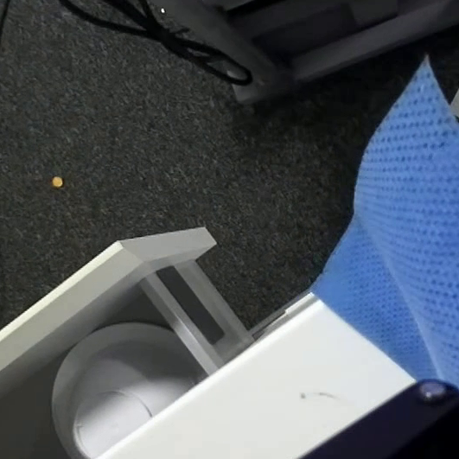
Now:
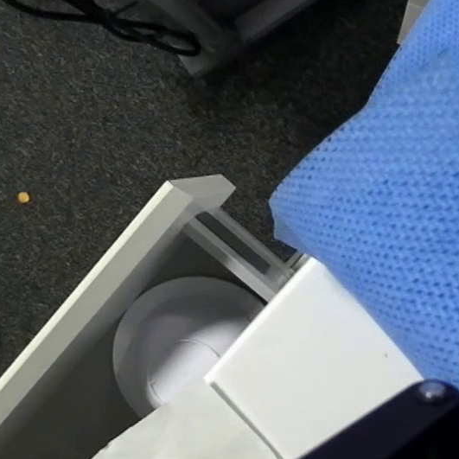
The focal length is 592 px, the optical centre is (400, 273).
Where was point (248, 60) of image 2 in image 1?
[299, 97]
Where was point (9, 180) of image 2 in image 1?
[49, 163]
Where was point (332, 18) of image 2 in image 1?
[389, 74]
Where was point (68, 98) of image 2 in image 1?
[121, 98]
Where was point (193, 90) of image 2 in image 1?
[240, 115]
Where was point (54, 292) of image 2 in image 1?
[63, 278]
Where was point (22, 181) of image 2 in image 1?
[60, 167]
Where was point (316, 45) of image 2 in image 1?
[368, 96]
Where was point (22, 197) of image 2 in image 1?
[56, 181]
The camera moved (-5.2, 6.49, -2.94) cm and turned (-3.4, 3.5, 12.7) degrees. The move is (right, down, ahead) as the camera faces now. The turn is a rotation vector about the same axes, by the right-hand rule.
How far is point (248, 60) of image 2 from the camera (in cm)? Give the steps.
In image 1: (299, 97)
Lens distortion: small
Without the rotation = (299, 97) rotated by (3.4, -3.5, -12.7) degrees = (218, 87)
Disparity in x = 218 − 248 = -30 px
Pixels from centre = 218 − 400 = -182 px
Depth = (focal length × move right − pixels from centre × move ahead) / disparity = (592 × (-5.2) − (-182) × (-2.94)) / (-30) = (-3078.4 − 535.08) / (-30) = -3613.48 / (-30) = 120.4 cm
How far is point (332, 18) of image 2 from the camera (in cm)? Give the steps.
In image 1: (389, 74)
Lens distortion: small
Without the rotation = (389, 74) rotated by (3.4, -3.5, -12.7) degrees = (304, 45)
Disparity in x = 304 − 332 = -28 px
Pixels from centre = 304 − 400 = -96 px
Depth = (focal length × move right − pixels from centre × move ahead) / disparity = (592 × (-5.2) − (-96) × (-2.94)) / (-28) = (-3078.4 − 282.24) / (-28) = -3360.64 / (-28) = 120.0 cm
